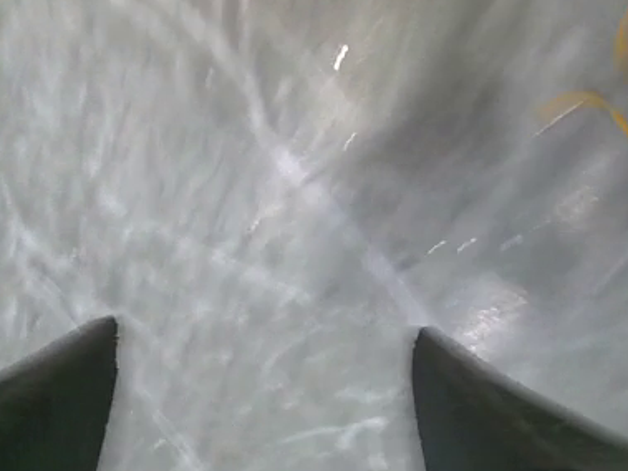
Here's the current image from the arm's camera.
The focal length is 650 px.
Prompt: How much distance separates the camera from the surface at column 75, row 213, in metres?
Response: 0.276 metres.

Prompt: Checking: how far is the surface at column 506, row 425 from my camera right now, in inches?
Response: 3.5 inches.

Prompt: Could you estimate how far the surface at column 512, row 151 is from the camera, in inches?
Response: 8.9 inches.

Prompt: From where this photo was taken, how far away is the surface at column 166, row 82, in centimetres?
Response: 24.9 centimetres.

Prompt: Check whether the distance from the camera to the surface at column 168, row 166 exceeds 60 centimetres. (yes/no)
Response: No.

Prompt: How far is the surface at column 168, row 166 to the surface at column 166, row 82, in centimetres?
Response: 3.3 centimetres.

